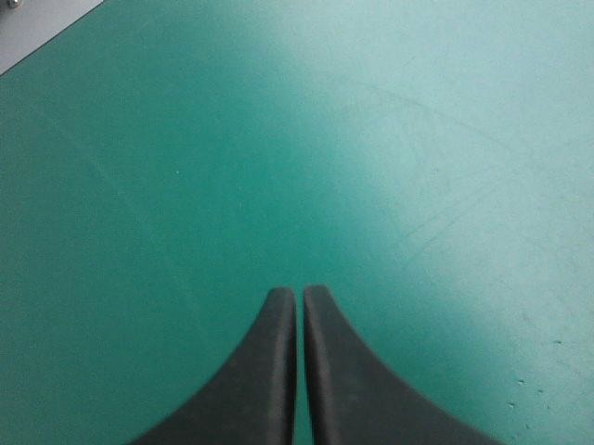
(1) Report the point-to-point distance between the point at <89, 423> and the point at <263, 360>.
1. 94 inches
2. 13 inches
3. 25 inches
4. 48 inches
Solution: 2
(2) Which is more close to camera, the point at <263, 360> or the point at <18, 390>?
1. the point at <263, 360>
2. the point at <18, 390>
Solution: 1
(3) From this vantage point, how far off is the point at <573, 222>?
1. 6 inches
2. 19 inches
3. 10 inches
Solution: 3
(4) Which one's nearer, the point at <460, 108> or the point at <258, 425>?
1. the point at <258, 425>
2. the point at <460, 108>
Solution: 1
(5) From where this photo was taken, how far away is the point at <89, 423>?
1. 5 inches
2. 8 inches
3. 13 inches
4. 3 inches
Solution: 3
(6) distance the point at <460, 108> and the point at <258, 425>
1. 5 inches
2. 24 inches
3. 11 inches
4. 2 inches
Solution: 3
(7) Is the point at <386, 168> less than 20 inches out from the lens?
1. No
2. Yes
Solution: 2
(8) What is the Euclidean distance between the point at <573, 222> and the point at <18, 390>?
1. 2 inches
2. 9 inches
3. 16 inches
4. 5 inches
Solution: 3
